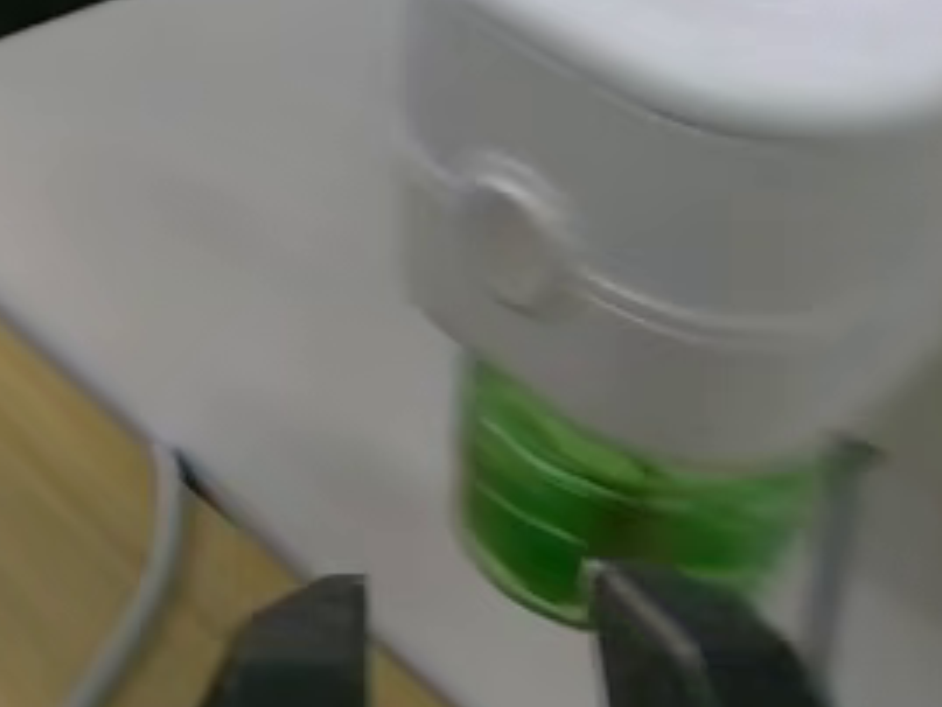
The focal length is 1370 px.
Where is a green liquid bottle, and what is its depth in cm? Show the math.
Location: (555, 498)
Edge pixels: (458, 473), (777, 569)
Size in pixels = sqrt((777 - 458)^2 + (569 - 473)^2) = 333 px
Physical size ≈ 4.1 cm
Depth = focal length * physical size / size in pixels = 1370 * 4.1 / 333 = 16.9 cm
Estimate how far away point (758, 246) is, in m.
0.119
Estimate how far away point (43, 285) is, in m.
0.504
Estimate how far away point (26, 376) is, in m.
0.521
